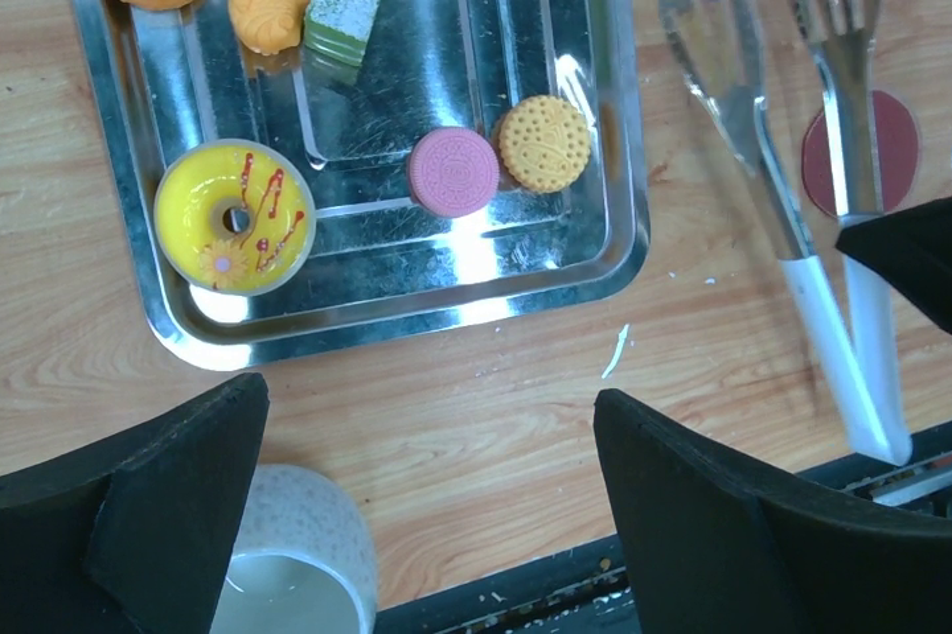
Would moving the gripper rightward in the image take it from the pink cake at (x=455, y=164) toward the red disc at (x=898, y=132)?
yes
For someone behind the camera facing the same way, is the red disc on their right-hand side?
yes
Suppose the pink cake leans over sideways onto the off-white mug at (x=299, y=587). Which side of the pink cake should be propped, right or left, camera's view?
left
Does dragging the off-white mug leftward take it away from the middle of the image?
yes
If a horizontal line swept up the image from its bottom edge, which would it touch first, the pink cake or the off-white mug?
the off-white mug
